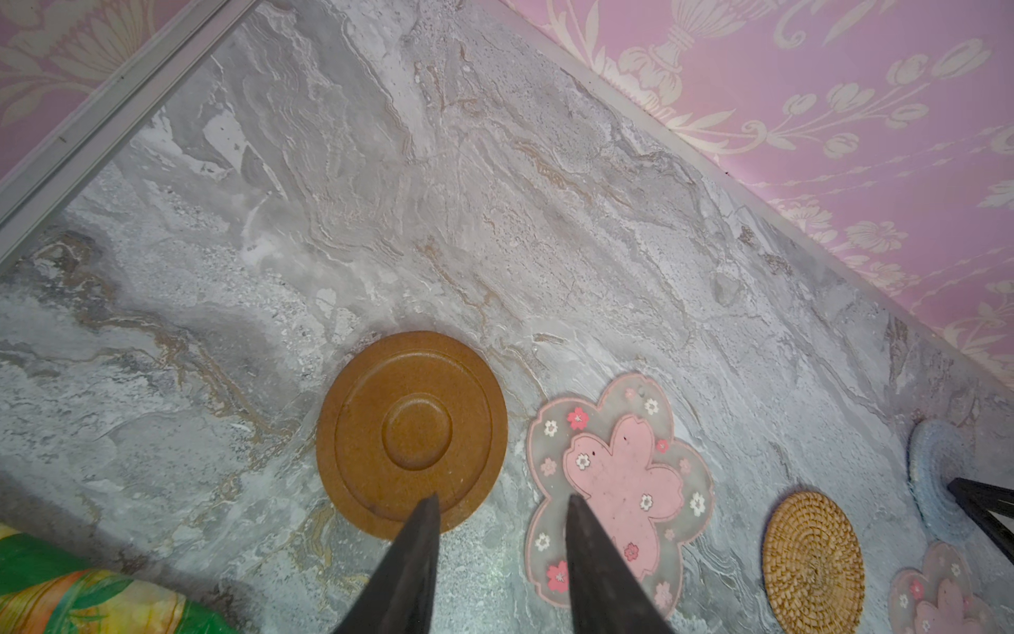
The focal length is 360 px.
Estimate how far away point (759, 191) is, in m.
0.374
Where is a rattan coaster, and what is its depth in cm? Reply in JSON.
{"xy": [815, 579], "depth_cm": 28.1}
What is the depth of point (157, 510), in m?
0.174
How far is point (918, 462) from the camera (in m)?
0.348
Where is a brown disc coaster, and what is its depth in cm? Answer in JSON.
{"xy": [413, 415], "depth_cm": 21.3}
